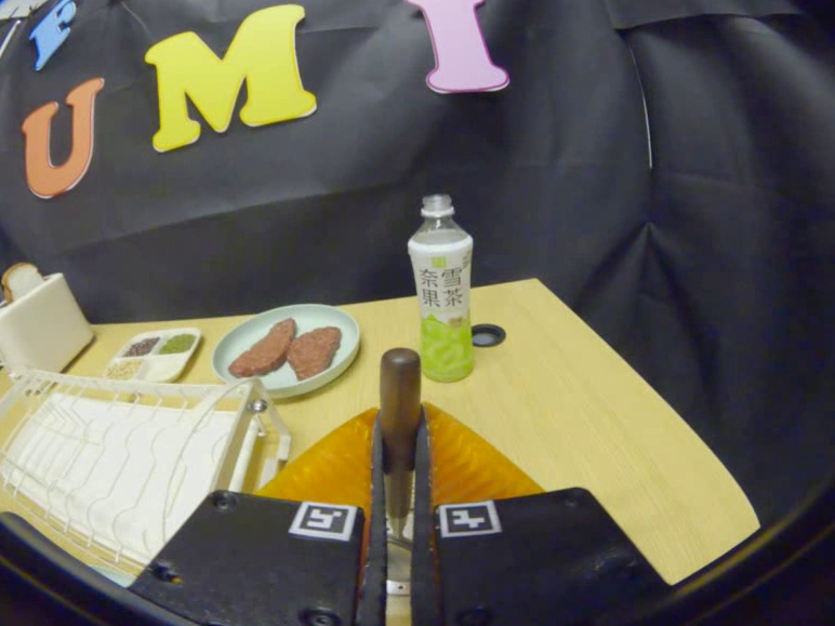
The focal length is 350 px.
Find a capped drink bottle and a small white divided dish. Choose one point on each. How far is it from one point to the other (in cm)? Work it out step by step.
Capped drink bottle: pixel (441, 307), depth: about 30.9 cm
Small white divided dish: pixel (156, 354), depth: about 43.6 cm
Offset in the image plane: about 43.8 cm
Depth offset = 43.6 - 30.9 = 12.7 cm
Total distance = sqrt(offset in the image plane^2 + depth offset^2) = sqrt(43.8^2 + 12.7^2) = 45.6 cm
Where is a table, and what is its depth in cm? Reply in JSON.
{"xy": [565, 414], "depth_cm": 28.0}
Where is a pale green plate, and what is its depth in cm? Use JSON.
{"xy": [287, 346], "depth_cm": 42.4}
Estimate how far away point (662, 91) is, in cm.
47.0
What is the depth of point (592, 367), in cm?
34.0
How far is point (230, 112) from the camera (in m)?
0.517
